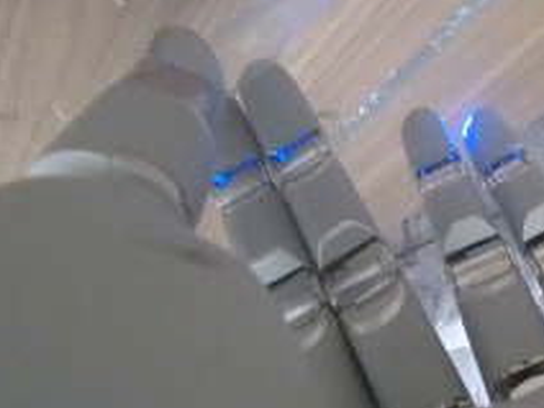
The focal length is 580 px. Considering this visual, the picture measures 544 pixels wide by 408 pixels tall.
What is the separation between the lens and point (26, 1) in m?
0.18

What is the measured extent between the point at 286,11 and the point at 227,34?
23mm

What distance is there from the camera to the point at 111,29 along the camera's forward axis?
0.20 metres

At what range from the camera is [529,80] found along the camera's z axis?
41.1cm

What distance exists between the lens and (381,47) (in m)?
0.28

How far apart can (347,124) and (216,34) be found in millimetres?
134

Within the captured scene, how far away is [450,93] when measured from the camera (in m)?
0.36

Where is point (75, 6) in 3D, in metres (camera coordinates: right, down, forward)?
(-0.052, -0.051, 0.192)

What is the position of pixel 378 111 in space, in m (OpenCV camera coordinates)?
(0.065, -0.050, 0.343)

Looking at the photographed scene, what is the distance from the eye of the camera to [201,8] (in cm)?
21.0

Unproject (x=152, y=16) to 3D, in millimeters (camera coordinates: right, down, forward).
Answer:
(-34, -53, 206)

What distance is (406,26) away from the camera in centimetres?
27.0

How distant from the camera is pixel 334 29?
0.820 ft

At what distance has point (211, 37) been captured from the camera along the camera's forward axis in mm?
226
